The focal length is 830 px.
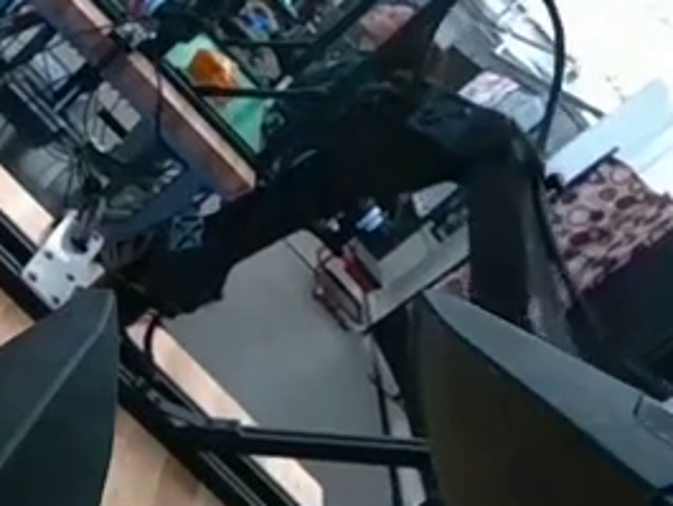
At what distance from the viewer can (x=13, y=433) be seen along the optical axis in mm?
64

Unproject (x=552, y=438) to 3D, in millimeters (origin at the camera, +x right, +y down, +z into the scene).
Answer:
(18, 16, 77)

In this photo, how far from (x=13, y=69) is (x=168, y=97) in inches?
39.30

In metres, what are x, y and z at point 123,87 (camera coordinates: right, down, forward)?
(-0.459, -0.354, 1.702)

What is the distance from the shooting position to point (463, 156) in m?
0.569

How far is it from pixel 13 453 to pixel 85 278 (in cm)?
78.1

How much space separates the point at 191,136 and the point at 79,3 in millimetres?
368

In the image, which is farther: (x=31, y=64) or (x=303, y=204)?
(x=31, y=64)

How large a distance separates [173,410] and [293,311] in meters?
3.378

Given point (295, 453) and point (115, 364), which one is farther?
point (295, 453)

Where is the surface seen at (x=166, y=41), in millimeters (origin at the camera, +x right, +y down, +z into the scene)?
(-406, -502, 1893)

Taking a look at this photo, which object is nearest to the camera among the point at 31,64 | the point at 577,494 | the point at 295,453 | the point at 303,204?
the point at 577,494

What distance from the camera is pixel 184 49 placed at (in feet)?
6.587

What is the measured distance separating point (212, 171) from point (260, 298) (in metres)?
2.137

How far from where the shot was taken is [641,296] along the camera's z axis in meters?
3.923

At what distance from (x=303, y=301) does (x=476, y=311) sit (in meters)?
4.273

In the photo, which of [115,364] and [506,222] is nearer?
[115,364]

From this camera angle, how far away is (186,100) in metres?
1.818

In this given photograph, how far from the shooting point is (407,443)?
0.793m

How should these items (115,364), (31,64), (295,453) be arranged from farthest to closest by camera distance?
(31,64) > (295,453) > (115,364)

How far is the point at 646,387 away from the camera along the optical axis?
2.491 feet

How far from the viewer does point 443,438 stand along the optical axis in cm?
9.9

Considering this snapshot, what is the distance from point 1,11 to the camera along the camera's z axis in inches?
72.95
